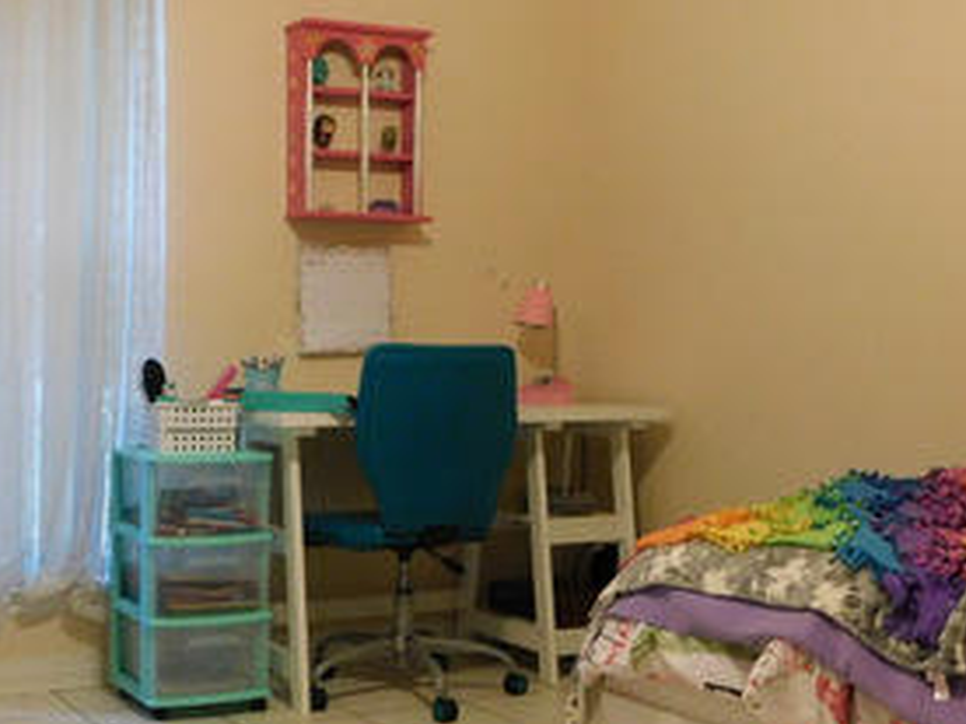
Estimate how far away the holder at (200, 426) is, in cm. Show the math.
Edge pixels: (149, 428), (240, 425)
Real size ≈ 22.9 cm
Size in pixels = sqrt((240 - 149)^2 + (428 - 425)^2) = 91 px
Focal length ≈ 1490 px
Distance from the camera = focal length * real size / size in pixels = 1490 * 22.9 / 91 = 375.0 cm
